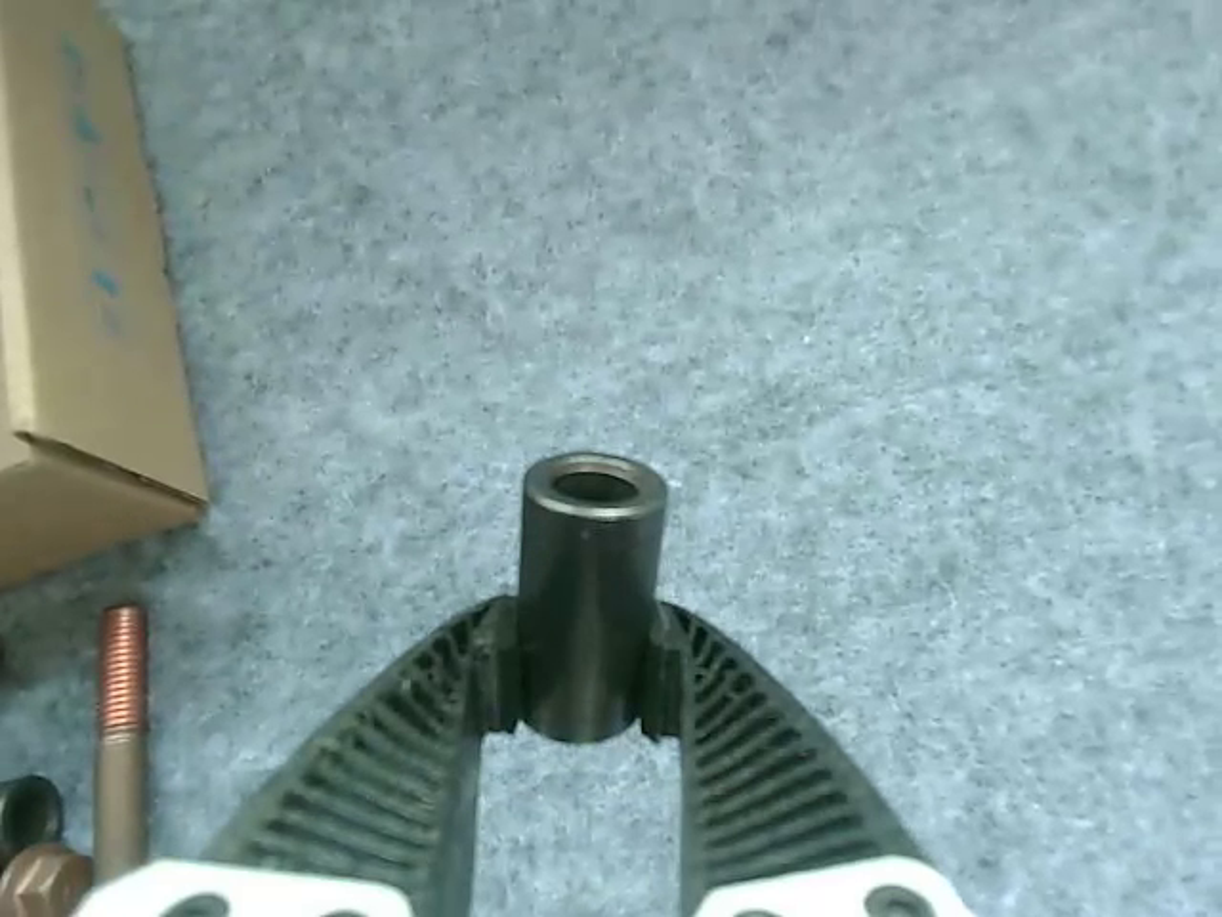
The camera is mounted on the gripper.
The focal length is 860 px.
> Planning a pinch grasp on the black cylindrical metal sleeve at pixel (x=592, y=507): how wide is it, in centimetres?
1.7 centimetres.
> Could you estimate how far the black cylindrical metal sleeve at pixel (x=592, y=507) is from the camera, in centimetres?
10.4 centimetres.
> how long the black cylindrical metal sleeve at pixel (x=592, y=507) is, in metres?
0.038 metres.
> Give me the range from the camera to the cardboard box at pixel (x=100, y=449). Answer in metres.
0.165 metres.
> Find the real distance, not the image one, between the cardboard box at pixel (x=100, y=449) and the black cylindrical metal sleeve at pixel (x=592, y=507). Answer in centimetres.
11.5 centimetres.
